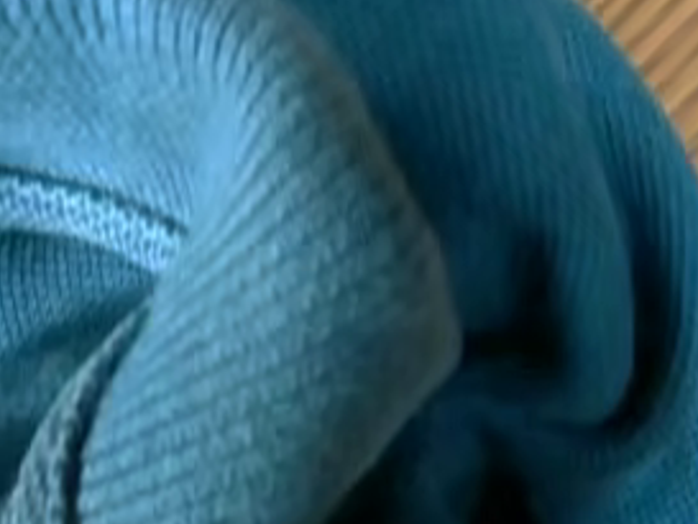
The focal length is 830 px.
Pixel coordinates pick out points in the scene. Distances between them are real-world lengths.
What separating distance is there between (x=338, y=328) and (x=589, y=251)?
0.03 meters

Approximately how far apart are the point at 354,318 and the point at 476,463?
2.1 cm

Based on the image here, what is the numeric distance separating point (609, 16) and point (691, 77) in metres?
0.01

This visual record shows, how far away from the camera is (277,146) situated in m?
0.07

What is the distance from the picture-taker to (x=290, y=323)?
0.216 ft

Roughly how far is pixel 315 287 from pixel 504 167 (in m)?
0.02

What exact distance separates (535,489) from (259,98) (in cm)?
4.5

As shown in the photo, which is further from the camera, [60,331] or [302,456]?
[60,331]

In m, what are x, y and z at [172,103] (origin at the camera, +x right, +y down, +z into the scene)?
(-0.015, -0.014, 0.073)

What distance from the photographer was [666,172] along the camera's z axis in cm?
7.8

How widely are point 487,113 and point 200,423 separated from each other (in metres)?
0.04

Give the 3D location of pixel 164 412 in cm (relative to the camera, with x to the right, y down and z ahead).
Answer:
(-1.4, 1.2, 6.7)

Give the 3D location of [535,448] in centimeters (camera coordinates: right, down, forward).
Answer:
(1.8, 1.8, 8.0)

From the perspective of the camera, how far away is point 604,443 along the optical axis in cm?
8.1

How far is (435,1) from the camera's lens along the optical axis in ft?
0.24

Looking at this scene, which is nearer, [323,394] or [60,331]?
[323,394]

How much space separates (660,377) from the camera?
81 millimetres

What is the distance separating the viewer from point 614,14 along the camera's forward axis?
0.08m

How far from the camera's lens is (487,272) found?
76mm

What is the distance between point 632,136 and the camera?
0.255ft
